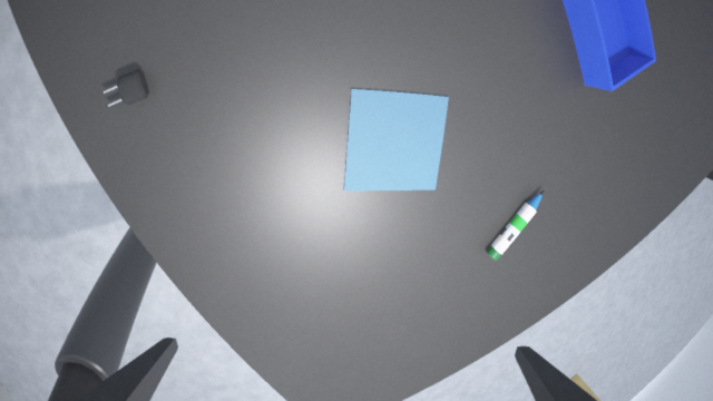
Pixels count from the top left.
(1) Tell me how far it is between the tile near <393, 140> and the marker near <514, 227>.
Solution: 19.5cm
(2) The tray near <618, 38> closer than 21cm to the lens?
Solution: nope
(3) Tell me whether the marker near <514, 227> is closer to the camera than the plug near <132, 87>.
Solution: nope
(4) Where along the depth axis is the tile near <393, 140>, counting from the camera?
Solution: 35.3cm
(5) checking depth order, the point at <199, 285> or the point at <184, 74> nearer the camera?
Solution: the point at <184, 74>
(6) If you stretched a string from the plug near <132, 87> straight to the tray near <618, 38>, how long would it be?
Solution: 56.8cm
